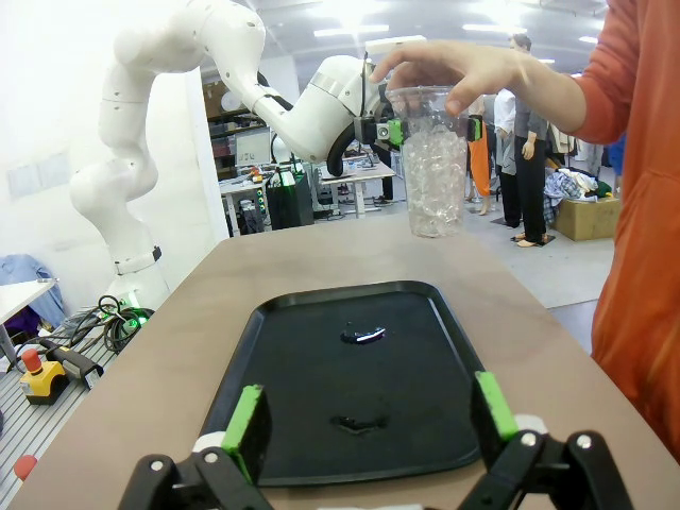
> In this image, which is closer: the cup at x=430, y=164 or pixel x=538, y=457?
pixel x=538, y=457
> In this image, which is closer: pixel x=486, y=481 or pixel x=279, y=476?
pixel x=486, y=481
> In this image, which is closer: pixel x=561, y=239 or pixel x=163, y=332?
pixel x=163, y=332
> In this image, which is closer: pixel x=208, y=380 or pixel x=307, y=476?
pixel x=307, y=476
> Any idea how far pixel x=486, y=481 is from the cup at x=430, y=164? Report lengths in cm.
31.9
